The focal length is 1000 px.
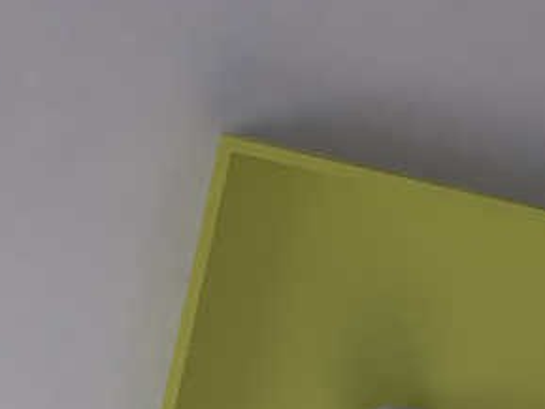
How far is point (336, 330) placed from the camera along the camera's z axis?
0.427m

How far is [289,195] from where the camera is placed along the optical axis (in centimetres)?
41.9

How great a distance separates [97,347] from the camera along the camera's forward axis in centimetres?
43.0

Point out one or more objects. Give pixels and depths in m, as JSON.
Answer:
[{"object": "tray", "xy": [451, 338], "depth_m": 0.428}]

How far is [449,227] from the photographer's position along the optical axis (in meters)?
0.421

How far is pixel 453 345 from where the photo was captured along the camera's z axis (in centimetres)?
42.8

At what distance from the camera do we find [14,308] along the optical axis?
0.427 meters
